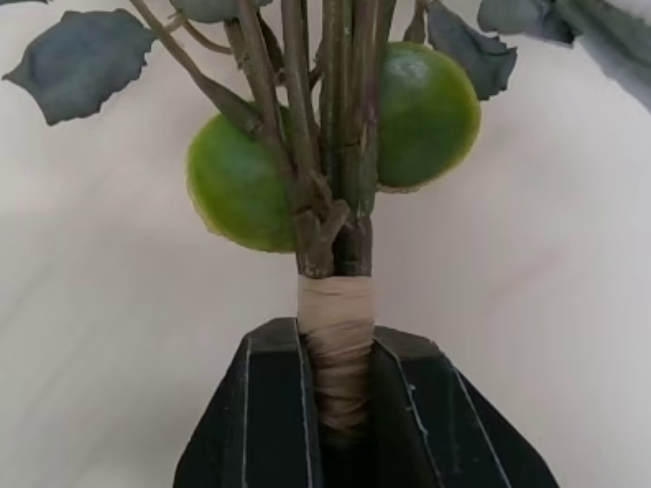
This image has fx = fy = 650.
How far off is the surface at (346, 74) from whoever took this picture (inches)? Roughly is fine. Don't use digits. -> four inches
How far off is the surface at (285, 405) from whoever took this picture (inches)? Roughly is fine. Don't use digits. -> three inches
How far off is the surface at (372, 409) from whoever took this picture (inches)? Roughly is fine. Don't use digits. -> three inches
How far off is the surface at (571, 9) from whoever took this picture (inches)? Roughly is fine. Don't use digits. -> four inches
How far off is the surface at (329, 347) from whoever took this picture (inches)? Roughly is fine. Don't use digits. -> three inches
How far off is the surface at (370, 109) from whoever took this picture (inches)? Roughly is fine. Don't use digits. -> four inches
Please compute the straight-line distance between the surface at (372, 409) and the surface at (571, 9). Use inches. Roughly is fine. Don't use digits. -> three inches
